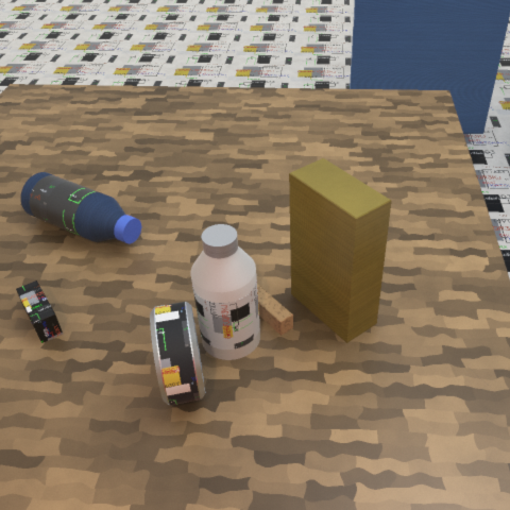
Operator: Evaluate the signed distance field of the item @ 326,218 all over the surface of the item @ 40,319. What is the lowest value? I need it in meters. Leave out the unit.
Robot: 0.232
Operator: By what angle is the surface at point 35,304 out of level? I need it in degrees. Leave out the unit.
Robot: 0
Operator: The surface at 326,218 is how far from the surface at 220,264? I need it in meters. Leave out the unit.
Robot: 0.099
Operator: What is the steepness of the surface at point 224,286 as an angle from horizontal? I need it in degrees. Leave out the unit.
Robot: 59
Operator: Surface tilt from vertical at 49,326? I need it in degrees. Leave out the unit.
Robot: 0
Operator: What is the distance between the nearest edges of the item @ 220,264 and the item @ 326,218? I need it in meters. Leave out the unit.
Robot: 0.053
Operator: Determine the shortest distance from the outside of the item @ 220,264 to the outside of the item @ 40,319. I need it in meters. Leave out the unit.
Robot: 0.138
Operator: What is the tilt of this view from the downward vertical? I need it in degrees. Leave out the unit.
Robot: 49
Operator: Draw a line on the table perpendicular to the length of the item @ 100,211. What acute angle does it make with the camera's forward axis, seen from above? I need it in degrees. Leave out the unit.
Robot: 33
